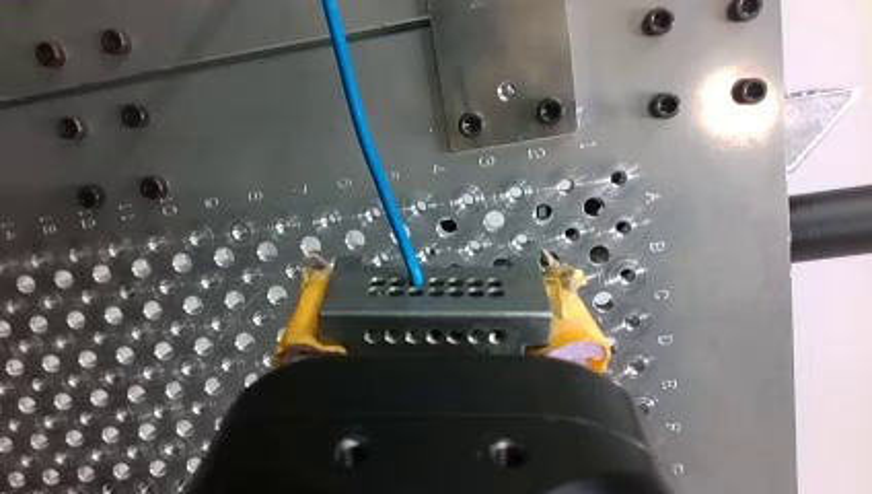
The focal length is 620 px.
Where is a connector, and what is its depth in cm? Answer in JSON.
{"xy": [432, 328], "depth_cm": 11.1}
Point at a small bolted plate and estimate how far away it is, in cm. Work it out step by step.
Pixel: (504, 66)
Opposite edges: (438, 76), (572, 64)
Apparent span = √((572 − 438)² + (76 − 64)²) = 135 px
Actual span ≈ 5.2 cm
Distance = focal length × actual span ÷ apparent span = 620 × 5.2 ÷ 135 = 23.9 cm
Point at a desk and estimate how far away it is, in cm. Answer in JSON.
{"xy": [155, 340], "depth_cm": 29.0}
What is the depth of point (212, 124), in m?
0.26
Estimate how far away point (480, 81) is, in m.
0.25
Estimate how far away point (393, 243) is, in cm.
26.7
